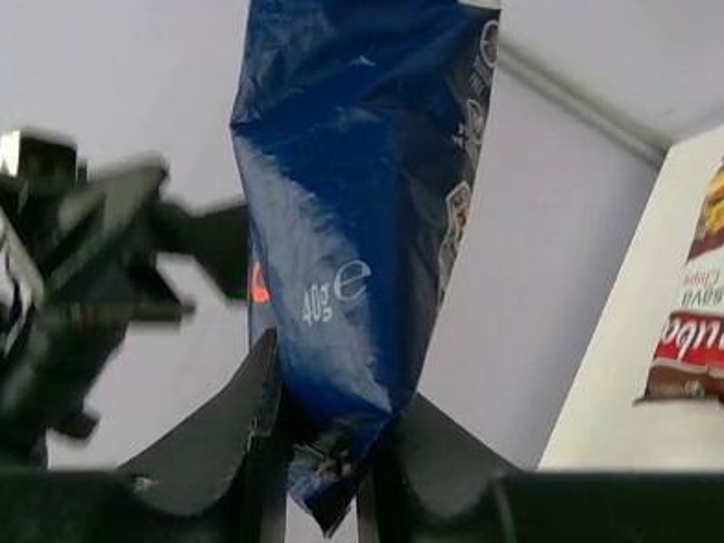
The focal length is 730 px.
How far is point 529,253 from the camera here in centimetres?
94.9

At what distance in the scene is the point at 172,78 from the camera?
84.0cm

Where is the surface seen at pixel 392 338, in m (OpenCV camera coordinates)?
(0.004, 0.009, 0.096)

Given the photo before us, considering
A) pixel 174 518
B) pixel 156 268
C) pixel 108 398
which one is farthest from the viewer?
pixel 108 398

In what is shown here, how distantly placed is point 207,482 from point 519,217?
0.908m

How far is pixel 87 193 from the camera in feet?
1.128

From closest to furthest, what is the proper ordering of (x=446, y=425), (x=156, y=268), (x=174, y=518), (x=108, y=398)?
(x=174, y=518), (x=446, y=425), (x=156, y=268), (x=108, y=398)

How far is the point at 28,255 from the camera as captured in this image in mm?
339

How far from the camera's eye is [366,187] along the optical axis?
101 mm

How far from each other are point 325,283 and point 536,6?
2.817 feet

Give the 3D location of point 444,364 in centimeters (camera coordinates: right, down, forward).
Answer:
(10.0, 11.4, 89.7)

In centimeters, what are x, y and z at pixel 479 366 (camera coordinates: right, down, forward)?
(14.5, 11.8, 91.1)

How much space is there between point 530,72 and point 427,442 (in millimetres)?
941

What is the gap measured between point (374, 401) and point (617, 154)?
0.992 meters

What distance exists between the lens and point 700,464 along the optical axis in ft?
2.098

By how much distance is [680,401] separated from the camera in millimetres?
701

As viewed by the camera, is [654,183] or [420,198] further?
[654,183]

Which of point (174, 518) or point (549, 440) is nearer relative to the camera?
point (174, 518)

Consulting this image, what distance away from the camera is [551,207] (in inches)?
38.09

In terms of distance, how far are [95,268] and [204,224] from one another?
0.356ft

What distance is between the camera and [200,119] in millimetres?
843

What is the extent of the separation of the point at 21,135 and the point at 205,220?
12.5 centimetres
